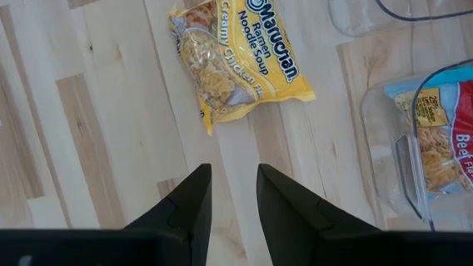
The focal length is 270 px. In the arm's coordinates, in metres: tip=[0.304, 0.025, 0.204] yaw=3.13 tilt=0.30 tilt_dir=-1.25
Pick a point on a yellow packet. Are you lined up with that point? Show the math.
Yellow packet: pixel (235, 50)
Where the gripper would land: (236, 132)
Offset right in the image: about -0.002 m
Offset up in the image: about 0.089 m
Image right, in the arm's axes = (cos(yaw), sin(yaw)) = (cos(3.13), sin(3.13)) = (-1.000, 0.012)
Image up, in the arm's axes = (-sin(yaw), cos(yaw)) = (-0.012, -1.000)
Move = offset right * image right + offset up * image up = -0.002 * (-1.000, 0.012) + 0.089 * (-0.012, -1.000) = (0.001, -0.089) m
Target = tip + move = (0.304, 0.025) + (0.001, -0.089) = (0.305, -0.064) m
Distance to move = sqrt(0.001^2 + (-0.089)^2) = 0.089 m
Lined up (within 0.02 m)? 0.089 >= 0.02, so no
